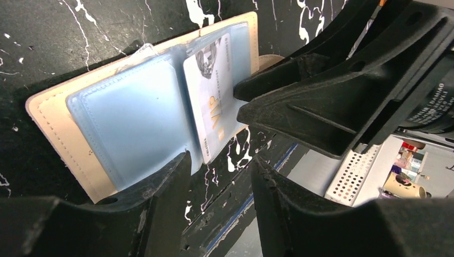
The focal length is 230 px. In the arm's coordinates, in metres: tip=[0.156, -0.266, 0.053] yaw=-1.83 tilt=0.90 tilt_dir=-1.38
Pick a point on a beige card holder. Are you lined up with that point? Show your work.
Beige card holder: at (46, 107)
Going straight down, the gripper lands at: (186, 140)
Error right in the image ≈ -0.071 m
Error up in the image ≈ 0.049 m
Image right, in the arm's axes = (cos(yaw), sin(yaw)) = (cos(-1.83), sin(-1.83)) = (-0.256, -0.967)
Image up, in the arm's axes = (-sin(yaw), cos(yaw)) = (0.967, -0.256)
Move = error right × image right + error up × image up = -0.071 × (-0.256, -0.967) + 0.049 × (0.967, -0.256) = (0.066, 0.056) m
Target = tip + move = (0.156, -0.266) + (0.066, 0.056) = (0.222, -0.210) m
Length of the move = √(0.066² + 0.056²) = 0.087 m
Lined up (within 0.02 m)? 0.087 ≥ 0.02, so no
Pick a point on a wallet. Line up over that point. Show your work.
Wallet: at (89, 165)
Going straight down, the gripper lands at: (186, 140)
Error right in the image ≈ -0.063 m
Error up in the image ≈ 0.013 m, after correcting for the viewing angle (in raw pixels, the point is below the landing spot)
Image right, in the arm's axes = (cos(yaw), sin(yaw)) = (cos(-1.83), sin(-1.83)) = (-0.256, -0.967)
Image up, in the arm's axes = (-sin(yaw), cos(yaw)) = (0.967, -0.256)
Move = error right × image right + error up × image up = -0.063 × (-0.256, -0.967) + 0.013 × (0.967, -0.256) = (0.029, 0.058) m
Target = tip + move = (0.156, -0.266) + (0.029, 0.058) = (0.185, -0.208) m
Length of the move = √(0.029² + 0.058²) = 0.065 m
Lined up already (within 0.02 m)? 0.065 ≥ 0.02, so no
